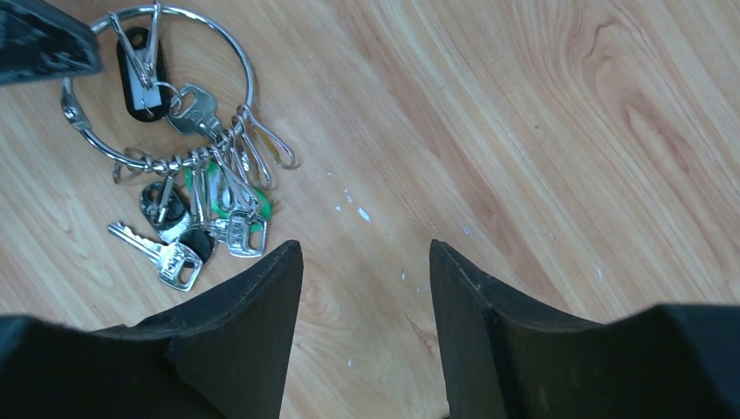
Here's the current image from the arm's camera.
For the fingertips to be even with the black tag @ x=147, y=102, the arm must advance 7.7 cm.
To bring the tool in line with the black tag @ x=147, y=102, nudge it left.
